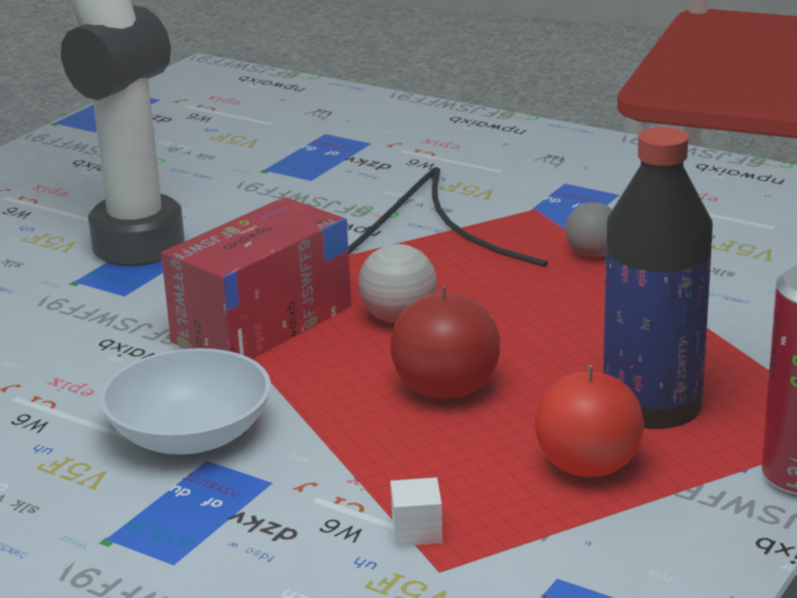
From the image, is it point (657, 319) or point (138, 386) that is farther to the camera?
point (138, 386)

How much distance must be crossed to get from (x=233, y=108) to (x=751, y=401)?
27.28 inches

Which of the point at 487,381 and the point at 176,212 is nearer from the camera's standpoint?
the point at 487,381

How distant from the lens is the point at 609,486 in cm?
100.8

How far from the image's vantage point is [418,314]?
3.542 feet

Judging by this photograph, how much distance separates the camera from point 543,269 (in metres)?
1.27

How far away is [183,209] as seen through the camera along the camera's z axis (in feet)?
4.58

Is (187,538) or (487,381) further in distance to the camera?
(487,381)

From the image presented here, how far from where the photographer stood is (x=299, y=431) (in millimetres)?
1076

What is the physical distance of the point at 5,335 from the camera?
1.21m

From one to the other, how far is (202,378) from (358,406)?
0.11 meters

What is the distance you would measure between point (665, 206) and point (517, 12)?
3057 millimetres

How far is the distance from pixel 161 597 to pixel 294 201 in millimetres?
385

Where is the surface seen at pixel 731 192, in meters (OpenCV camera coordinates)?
(0.278, -0.089, 1.389)

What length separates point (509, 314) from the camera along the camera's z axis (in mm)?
1208

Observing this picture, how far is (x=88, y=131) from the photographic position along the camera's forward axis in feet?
5.12

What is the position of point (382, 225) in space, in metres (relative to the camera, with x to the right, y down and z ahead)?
(-0.013, -0.060, 1.354)

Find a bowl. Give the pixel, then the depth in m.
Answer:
(186,399), 1.105 m
